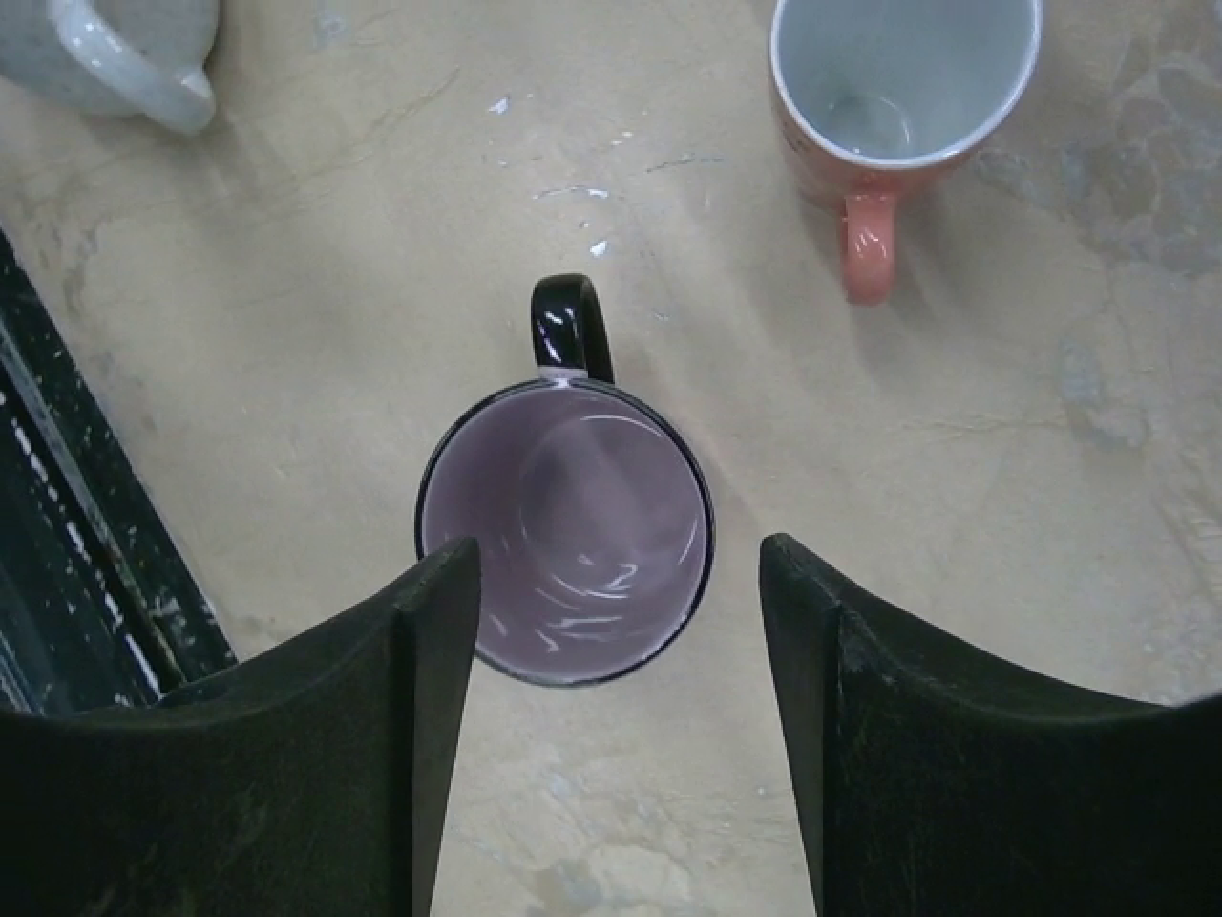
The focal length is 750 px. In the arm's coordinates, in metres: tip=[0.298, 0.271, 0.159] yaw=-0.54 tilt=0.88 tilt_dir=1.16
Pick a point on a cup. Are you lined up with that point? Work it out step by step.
Cup: at (579, 491)
Spot straight below the gripper: (680, 502)
Gap right in the picture ≈ -0.039 m
Gap up in the picture ≈ 0.005 m
Picture right, in the arm's axes = (cos(yaw), sin(yaw)) = (cos(-0.54), sin(-0.54)) = (0.858, -0.514)
Picture up, in the arm's axes = (-sin(yaw), cos(yaw)) = (0.514, 0.858)
Move = gap right · picture right + gap up · picture up = -0.039 · (0.858, -0.514) + 0.005 · (0.514, 0.858) = (-0.031, 0.024) m
Goal = tip + move = (0.298, 0.271) + (-0.031, 0.024) = (0.267, 0.295) m
Length of the move = √((-0.031)² + 0.024²) = 0.039 m
Lined up (within 0.02 m)? 0.039 ≥ 0.02, so no
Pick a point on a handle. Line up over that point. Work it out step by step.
Handle: at (566, 316)
Spot straight below the gripper: (680, 502)
Gap right in the picture ≈ -0.028 m
Gap up in the picture ≈ 0.060 m
Picture right, in the arm's axes = (cos(yaw), sin(yaw)) = (cos(-0.54), sin(-0.54)) = (0.858, -0.514)
Picture up, in the arm's axes = (-sin(yaw), cos(yaw)) = (0.514, 0.858)
Move = gap right · picture right + gap up · picture up = -0.028 · (0.858, -0.514) + 0.060 · (0.514, 0.858) = (0.007, 0.066) m
Goal = tip + move = (0.298, 0.271) + (0.007, 0.066) = (0.305, 0.337) m
Length of the move = √(0.007² + 0.066²) = 0.066 m
Lined up already (within 0.02 m)? 0.066 ≥ 0.02, so no
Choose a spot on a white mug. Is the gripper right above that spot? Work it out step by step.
White mug: at (121, 58)
Spot straight below the gripper: (680, 502)
Gap right in the picture ≈ -0.180 m
Gap up in the picture ≈ 0.152 m
Picture right, in the arm's axes = (cos(yaw), sin(yaw)) = (cos(-0.54), sin(-0.54)) = (0.858, -0.514)
Picture up, in the arm's axes = (-sin(yaw), cos(yaw)) = (0.514, 0.858)
Move = gap right · picture right + gap up · picture up = -0.180 · (0.858, -0.514) + 0.152 · (0.514, 0.858) = (-0.076, 0.223) m
Goal = tip + move = (0.298, 0.271) + (-0.076, 0.223) = (0.222, 0.494) m
Length of the move = √((-0.076)² + 0.223²) = 0.236 m
Lined up (within 0.02 m)? 0.236 ≥ 0.02, so no
